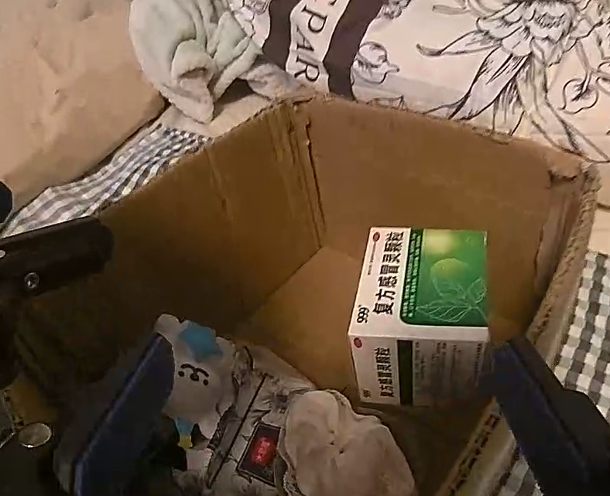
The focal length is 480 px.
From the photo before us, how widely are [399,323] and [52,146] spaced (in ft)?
1.640

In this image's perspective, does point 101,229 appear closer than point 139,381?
No

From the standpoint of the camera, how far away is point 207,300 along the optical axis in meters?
0.339

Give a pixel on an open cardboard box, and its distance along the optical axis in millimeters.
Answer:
(274,162), 345 millimeters

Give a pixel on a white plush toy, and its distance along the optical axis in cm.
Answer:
(200, 372), 26.7 cm

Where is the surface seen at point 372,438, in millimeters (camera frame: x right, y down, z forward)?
(32, 95, 222)

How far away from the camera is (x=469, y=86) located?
1.315 ft

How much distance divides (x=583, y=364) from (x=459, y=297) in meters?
0.130

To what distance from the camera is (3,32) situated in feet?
3.272

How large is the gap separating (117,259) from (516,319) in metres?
0.274

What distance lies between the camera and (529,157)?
0.792 feet

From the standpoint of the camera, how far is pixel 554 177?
9.29 inches

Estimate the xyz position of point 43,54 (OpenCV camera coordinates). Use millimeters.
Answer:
(-436, -307, 656)

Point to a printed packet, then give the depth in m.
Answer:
(251, 452), 0.268 m

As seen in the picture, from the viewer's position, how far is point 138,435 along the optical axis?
3.76 inches

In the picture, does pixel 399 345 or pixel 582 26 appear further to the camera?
pixel 582 26

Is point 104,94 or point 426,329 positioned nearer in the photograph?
point 426,329

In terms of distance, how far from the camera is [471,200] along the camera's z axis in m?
0.288

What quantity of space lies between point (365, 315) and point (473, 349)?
0.062 meters

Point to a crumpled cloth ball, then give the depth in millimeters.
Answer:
(347,464), 216 millimeters

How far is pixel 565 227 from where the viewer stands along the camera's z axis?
239 millimetres
